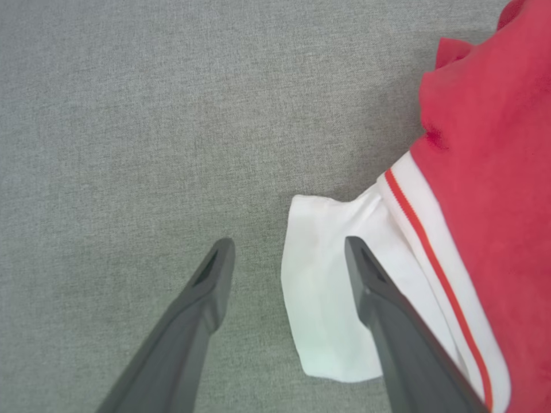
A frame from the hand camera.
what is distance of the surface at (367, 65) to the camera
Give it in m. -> about 0.167 m
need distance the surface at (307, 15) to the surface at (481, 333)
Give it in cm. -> about 20.3 cm
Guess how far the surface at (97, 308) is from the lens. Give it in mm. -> about 163 mm
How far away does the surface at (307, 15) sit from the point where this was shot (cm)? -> about 17.3 cm
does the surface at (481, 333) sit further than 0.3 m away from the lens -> nope
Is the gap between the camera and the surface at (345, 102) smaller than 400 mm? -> yep
